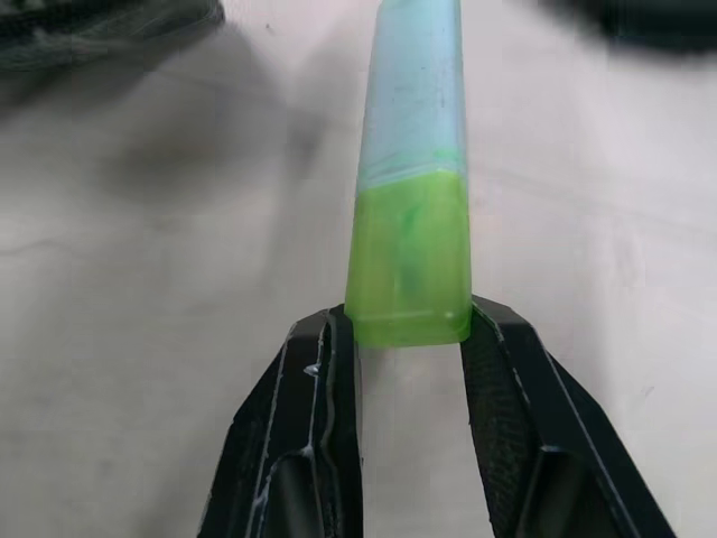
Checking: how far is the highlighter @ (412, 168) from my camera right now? 9.3 cm
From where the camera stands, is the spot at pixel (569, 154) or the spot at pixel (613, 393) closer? the spot at pixel (613, 393)
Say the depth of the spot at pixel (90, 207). 13.7 cm
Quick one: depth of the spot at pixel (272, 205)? 14.5 cm
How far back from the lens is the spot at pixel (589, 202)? 16.6 cm
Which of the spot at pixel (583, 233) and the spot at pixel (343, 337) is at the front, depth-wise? the spot at pixel (343, 337)
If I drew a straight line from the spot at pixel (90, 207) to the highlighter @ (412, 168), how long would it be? 10.4 cm
